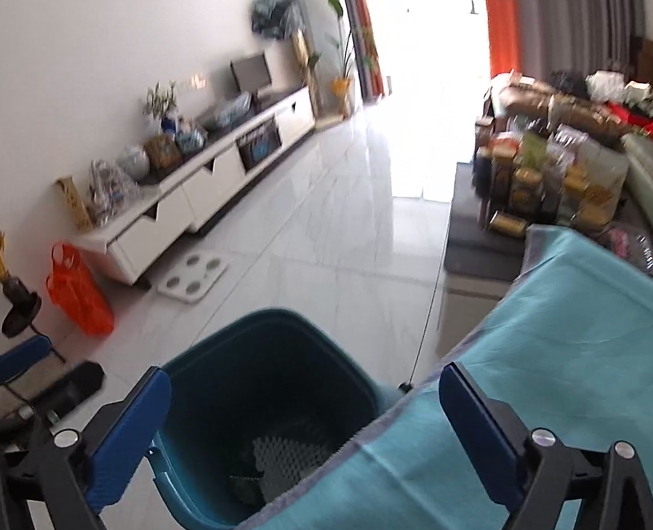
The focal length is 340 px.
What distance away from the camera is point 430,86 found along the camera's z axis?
357.2 cm

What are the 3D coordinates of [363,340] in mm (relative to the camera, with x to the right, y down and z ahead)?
(139, 277, 1217)

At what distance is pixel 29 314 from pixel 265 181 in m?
1.796

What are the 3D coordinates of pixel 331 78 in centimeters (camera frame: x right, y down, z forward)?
(8.2, -201.9, 326.5)

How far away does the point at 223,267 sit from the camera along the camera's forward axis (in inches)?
66.35

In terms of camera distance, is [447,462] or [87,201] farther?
[87,201]

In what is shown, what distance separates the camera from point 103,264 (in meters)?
1.488

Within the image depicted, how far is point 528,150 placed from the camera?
0.907 m

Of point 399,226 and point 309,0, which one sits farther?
point 309,0

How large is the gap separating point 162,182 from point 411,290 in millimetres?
1385

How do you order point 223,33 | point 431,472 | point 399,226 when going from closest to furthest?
1. point 431,472
2. point 399,226
3. point 223,33

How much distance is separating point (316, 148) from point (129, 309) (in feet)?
6.363

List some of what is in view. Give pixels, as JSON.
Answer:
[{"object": "light-blue cloth", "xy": [593, 372]}]

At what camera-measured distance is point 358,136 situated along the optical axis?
2.802 metres

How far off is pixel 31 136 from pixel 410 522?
6.412ft

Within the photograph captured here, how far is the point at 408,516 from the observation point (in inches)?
5.59

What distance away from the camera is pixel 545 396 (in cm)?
17.8

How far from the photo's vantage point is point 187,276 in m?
1.680
